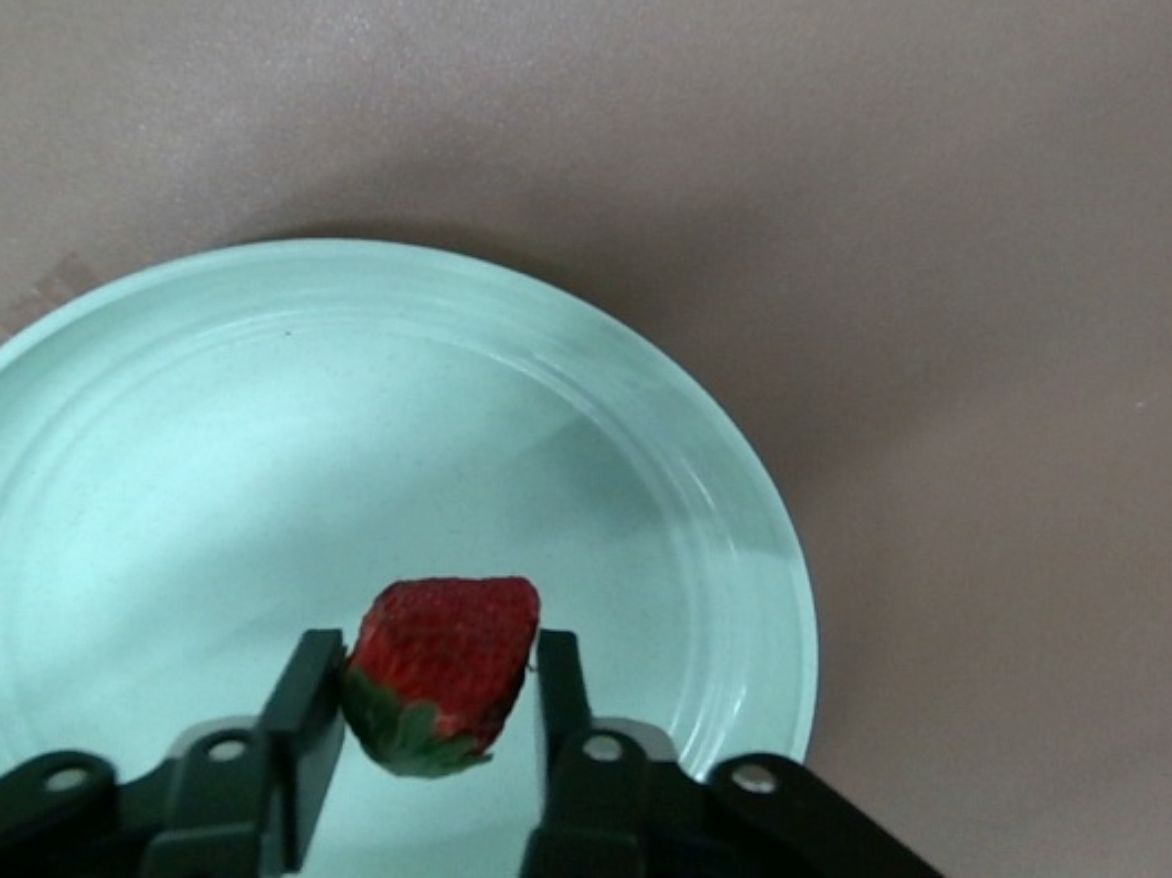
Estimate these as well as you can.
Q: How much is the width of the strawberry in cm? Tell me briefly.
A: It's about 2.8 cm across.
Q: Tell me how far into the scene the pale mint-green plate sits, measured from the camera. (Unit: cm) Tell me briefly.
A: Estimated at 18.4 cm.
Q: Based on this photo, what's the distance between the strawberry located at (432, 679) and the pale mint-green plate located at (190, 472) in cm? Tell me briefly.
A: Around 7.6 cm.
